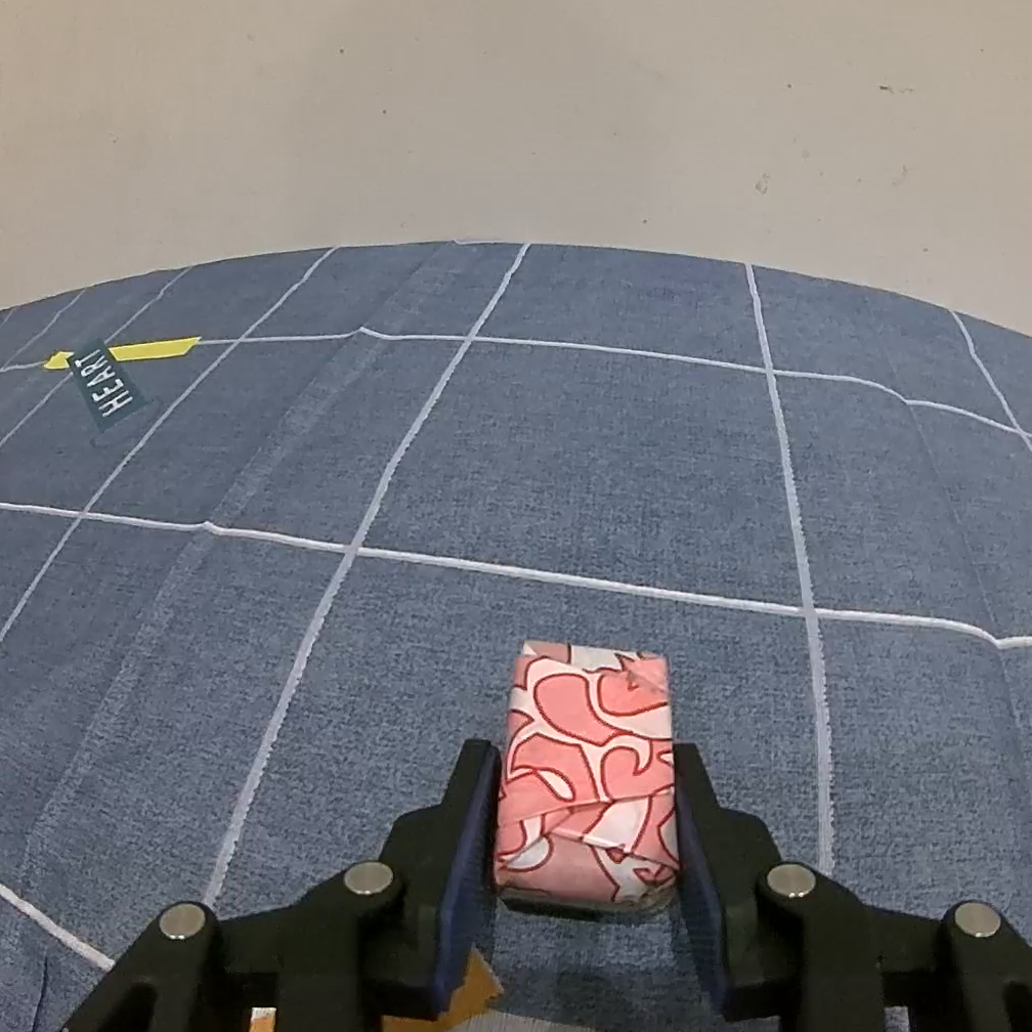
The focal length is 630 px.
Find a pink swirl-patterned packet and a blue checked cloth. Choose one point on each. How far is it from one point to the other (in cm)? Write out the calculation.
Pink swirl-patterned packet: pixel (586, 792), depth ≈ 10.2 cm
Blue checked cloth: pixel (181, 645), depth ≈ 14.8 cm
Gap in the image plane ≈ 11.1 cm
Depth gap = 14.8 − 10.2 = 4.6 cm
Straight-line distance = √(gap in the image plane² + depth gap²) = √(11.1² + 4.6²) = 12.0 cm
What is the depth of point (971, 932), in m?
0.060
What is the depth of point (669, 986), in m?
0.101
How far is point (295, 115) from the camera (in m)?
0.273
